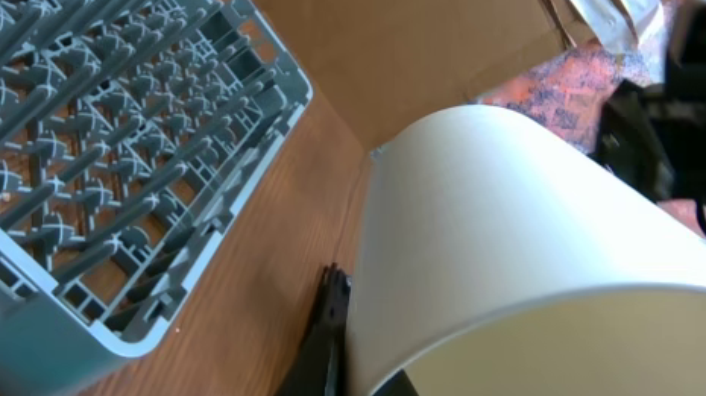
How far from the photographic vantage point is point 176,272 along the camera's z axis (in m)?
0.37

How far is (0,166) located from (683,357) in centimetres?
40.5

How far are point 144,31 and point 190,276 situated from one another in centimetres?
32.0

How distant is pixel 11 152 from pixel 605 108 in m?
0.43

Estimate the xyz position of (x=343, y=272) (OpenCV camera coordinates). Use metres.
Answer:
(-0.013, 0.102, 0.692)

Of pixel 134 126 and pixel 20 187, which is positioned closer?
pixel 20 187

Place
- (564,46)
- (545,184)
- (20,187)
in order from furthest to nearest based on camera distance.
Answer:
(564,46) > (20,187) > (545,184)

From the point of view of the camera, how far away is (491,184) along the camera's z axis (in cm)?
9.5

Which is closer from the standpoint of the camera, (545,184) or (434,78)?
(545,184)

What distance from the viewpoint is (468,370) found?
0.13 metres

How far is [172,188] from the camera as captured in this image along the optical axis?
0.50m

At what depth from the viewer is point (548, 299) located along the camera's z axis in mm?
65

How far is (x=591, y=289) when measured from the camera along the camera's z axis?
2.52 inches

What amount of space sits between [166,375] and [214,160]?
23.3cm

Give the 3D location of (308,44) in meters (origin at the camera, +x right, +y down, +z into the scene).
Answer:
(-0.083, -0.287, 0.910)

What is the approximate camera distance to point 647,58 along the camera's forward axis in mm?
839

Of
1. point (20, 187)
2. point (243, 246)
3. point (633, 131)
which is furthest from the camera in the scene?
point (243, 246)

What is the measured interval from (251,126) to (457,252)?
1.956 feet

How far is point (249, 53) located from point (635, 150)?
1.655ft

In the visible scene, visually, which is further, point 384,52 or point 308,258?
point 384,52

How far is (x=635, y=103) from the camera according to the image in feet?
1.00

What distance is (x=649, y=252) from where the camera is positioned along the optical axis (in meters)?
0.07

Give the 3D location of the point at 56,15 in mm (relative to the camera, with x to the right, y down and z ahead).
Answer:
(-256, -158, 413)
